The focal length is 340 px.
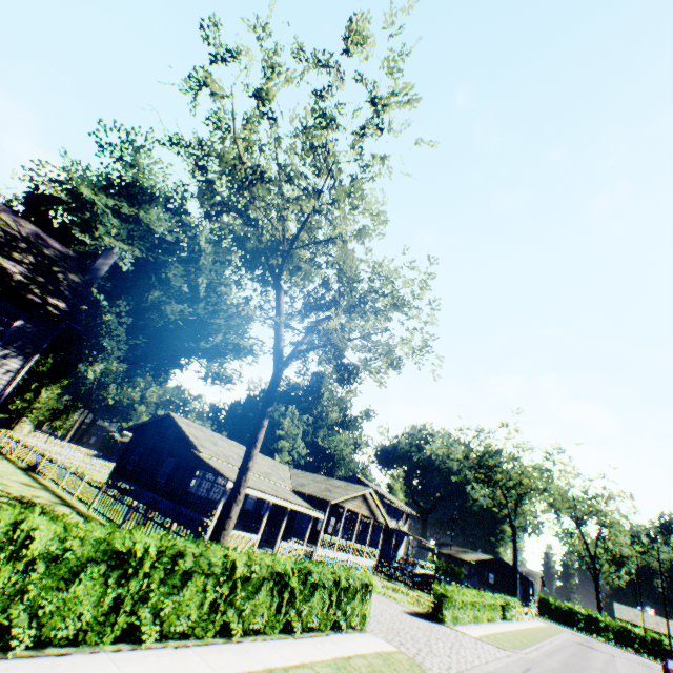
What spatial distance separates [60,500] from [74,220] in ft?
99.8

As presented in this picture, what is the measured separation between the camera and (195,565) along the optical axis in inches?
295

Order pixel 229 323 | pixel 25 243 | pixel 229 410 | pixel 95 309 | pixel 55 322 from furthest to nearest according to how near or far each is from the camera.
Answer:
pixel 229 410, pixel 229 323, pixel 95 309, pixel 25 243, pixel 55 322

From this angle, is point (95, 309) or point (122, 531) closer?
point (122, 531)

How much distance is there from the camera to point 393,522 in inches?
2004

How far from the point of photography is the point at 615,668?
25641mm

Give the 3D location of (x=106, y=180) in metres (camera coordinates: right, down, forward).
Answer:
(-26.65, -18.11, 39.03)

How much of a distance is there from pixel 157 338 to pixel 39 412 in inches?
621

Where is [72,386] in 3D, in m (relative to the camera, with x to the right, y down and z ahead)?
(-53.98, 10.20, 68.69)

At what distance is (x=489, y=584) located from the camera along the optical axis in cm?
6800

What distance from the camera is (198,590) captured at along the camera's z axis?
24.6ft

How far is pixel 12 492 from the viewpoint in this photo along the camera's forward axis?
604 inches

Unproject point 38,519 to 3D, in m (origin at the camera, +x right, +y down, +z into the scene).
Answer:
(-4.89, 3.01, 5.52)

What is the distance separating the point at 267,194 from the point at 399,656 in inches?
782

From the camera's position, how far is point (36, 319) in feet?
43.4

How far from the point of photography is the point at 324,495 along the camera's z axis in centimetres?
2759

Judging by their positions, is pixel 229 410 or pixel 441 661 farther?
pixel 229 410

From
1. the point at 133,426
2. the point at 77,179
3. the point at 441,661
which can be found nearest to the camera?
the point at 441,661

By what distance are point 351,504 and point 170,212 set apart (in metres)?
42.0

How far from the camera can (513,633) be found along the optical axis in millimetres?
24594

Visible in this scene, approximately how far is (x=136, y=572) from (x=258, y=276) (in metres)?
14.4

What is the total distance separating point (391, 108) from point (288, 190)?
26.9 ft

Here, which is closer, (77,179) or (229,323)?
(77,179)
